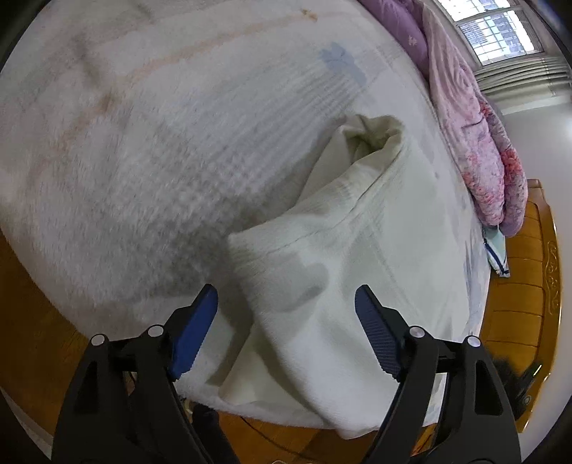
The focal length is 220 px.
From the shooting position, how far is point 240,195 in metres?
0.157

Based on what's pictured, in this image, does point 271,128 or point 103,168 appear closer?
point 103,168

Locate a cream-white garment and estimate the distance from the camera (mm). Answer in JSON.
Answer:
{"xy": [333, 249], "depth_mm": 145}

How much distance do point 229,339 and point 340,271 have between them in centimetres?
9.7

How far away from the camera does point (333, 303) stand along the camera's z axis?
0.148 m

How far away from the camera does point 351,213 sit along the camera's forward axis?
0.148 metres

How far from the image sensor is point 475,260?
61.0 centimetres

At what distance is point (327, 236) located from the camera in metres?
0.140

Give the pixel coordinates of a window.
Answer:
(501, 32)

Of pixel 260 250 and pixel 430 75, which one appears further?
pixel 430 75

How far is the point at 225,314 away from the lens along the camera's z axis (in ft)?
0.480

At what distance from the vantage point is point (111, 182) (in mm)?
108

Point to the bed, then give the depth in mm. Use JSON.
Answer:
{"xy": [125, 160], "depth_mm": 114}

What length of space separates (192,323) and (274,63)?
0.768 feet

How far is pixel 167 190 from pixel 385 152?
0.569ft

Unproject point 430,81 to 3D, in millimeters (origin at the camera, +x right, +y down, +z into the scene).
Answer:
(439, -460, 443)

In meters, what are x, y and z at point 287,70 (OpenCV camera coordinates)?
(0.001, -0.169, 0.186)

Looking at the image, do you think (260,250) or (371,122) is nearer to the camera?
(260,250)

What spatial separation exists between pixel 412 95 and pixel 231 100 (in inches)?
17.11

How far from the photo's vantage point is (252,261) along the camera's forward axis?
0.122 meters
